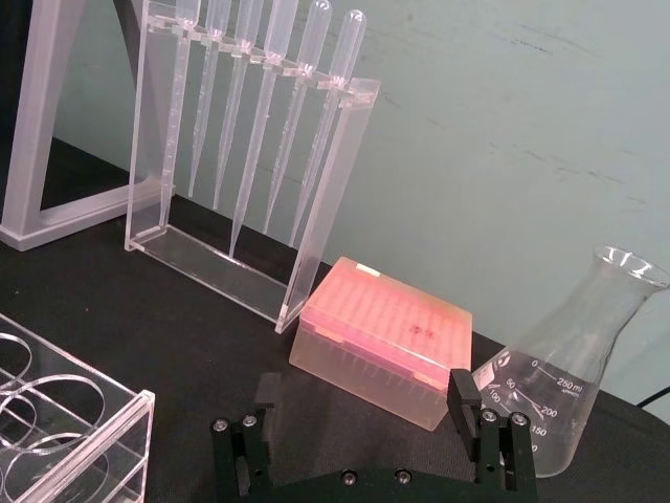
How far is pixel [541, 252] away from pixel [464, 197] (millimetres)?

142

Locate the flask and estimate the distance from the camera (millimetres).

[554, 387], 246 millimetres

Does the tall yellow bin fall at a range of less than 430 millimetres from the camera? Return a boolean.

No tall yellow bin visible

